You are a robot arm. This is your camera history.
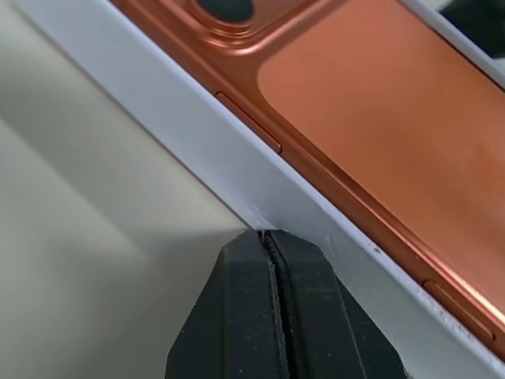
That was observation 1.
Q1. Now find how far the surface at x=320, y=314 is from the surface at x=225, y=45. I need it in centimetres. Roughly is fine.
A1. 6 centimetres

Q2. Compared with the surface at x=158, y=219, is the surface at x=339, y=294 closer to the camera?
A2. Yes

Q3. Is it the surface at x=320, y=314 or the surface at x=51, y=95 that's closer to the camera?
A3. The surface at x=320, y=314

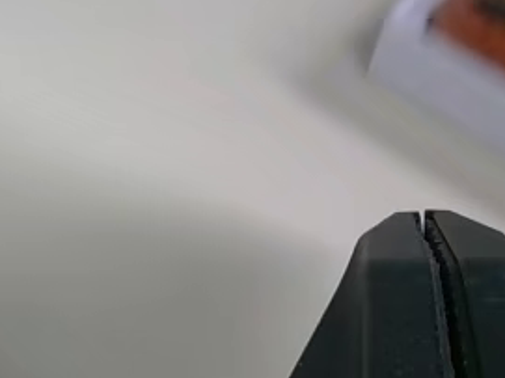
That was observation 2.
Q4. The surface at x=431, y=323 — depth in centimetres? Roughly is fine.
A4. 7 centimetres

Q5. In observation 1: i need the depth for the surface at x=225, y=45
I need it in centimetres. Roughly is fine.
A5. 10 centimetres

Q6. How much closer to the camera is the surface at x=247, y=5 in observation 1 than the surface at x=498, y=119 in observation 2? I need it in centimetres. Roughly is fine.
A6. 6 centimetres

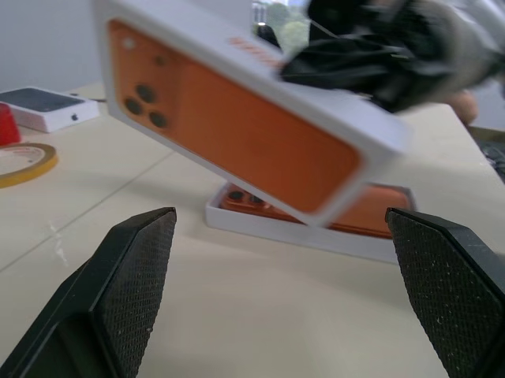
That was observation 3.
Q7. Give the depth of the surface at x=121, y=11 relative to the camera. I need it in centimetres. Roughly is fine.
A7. 15 centimetres

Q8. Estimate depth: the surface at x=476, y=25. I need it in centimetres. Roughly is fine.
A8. 19 centimetres

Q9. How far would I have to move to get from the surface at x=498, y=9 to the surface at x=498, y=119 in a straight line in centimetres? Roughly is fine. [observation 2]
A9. 3 centimetres

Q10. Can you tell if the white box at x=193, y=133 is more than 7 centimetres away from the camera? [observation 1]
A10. Yes

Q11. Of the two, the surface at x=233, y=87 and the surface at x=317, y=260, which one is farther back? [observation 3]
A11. The surface at x=317, y=260

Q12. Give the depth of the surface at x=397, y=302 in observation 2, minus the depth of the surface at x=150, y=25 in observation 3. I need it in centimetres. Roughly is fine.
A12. -8 centimetres

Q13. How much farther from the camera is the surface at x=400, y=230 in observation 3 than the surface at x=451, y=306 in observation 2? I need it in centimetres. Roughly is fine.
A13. 2 centimetres

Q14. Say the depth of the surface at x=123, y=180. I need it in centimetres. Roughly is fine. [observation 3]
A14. 33 centimetres

